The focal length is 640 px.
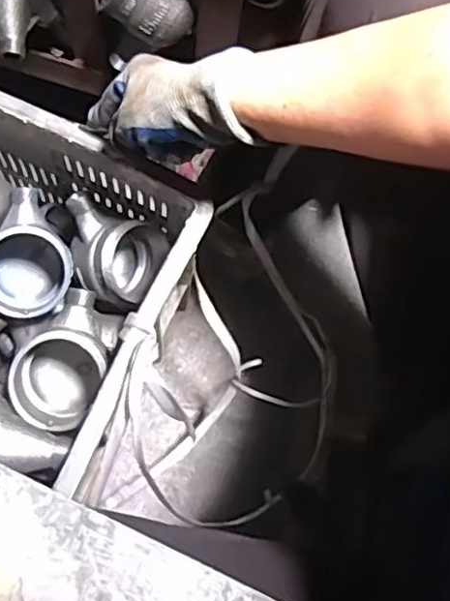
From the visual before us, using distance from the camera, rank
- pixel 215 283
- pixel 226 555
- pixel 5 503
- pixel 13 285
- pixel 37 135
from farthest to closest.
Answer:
pixel 215 283
pixel 13 285
pixel 37 135
pixel 226 555
pixel 5 503

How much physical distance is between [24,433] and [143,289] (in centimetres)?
18.7

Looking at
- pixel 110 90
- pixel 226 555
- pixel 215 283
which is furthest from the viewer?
pixel 215 283

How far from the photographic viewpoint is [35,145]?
0.57 metres

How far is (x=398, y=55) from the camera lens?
1.122 ft

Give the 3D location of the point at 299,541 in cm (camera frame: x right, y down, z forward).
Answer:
(4.4, 14.5, 41.1)

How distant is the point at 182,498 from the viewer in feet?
2.37

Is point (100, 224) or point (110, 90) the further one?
point (100, 224)

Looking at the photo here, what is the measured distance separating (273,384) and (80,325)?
0.32 m

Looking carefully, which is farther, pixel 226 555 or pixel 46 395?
pixel 46 395

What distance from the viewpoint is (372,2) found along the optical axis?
390mm

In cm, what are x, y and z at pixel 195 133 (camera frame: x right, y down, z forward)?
(-2.0, -11.4, 43.0)

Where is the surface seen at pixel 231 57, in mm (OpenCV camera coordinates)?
(4, -156, 401)

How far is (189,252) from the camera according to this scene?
520 mm

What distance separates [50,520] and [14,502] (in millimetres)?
20

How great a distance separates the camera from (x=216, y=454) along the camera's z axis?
742 millimetres

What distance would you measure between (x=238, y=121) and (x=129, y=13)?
0.772 feet

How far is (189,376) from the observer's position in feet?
2.50

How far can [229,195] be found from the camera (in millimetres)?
608

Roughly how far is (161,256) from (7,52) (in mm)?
244

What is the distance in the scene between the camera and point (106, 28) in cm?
61.0

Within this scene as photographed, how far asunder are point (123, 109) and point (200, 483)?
17.42 inches

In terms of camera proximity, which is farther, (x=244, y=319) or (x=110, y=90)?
(x=244, y=319)
